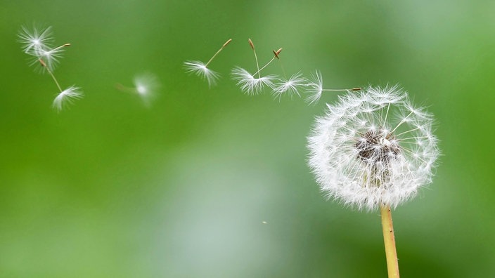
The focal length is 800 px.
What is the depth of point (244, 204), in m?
0.371
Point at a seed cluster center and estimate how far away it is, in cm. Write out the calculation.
Location: (377, 147)
Edge pixels: (356, 146), (399, 147)
Span in pixels = √((399 − 356)² + (147 − 146)²) = 43 px
Physical span ≈ 1.5 cm
Distance = focal length × physical span / span in pixels = 800 × 1.5 / 43 = 27.9 cm
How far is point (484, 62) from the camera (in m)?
0.372
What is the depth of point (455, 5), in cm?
38.3
